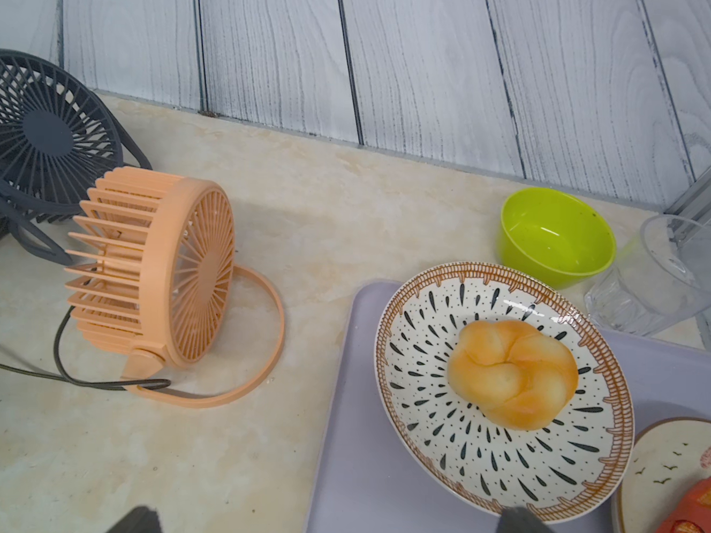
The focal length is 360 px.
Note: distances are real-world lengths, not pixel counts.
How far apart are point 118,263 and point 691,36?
0.540 m

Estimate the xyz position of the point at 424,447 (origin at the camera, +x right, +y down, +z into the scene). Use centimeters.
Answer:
(5.0, 12.5, 25.8)

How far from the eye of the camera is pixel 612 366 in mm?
299

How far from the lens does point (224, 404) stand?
27.8 centimetres

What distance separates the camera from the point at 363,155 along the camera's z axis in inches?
19.29

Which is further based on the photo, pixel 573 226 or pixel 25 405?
pixel 573 226

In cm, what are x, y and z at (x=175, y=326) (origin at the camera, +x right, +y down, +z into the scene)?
(-11.2, 3.5, 21.4)

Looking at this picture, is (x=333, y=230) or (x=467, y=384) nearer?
(x=467, y=384)

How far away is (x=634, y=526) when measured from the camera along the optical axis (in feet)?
0.818

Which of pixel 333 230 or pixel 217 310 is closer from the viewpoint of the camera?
pixel 217 310

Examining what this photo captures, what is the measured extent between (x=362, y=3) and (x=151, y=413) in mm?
431

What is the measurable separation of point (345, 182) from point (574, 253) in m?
0.266

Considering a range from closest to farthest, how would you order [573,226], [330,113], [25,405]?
[25,405], [573,226], [330,113]

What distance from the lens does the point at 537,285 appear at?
34.1cm

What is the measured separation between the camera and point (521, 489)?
0.252m

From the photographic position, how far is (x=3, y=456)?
9.25 inches

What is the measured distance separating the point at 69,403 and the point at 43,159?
0.646ft

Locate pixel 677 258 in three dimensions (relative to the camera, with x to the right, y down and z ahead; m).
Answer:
(0.285, -0.004, 0.345)

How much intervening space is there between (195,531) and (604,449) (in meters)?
0.298

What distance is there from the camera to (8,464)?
232 mm

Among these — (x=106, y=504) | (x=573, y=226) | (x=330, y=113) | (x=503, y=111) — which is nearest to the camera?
(x=106, y=504)

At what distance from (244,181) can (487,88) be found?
30.0 centimetres

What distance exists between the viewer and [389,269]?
1.250 ft
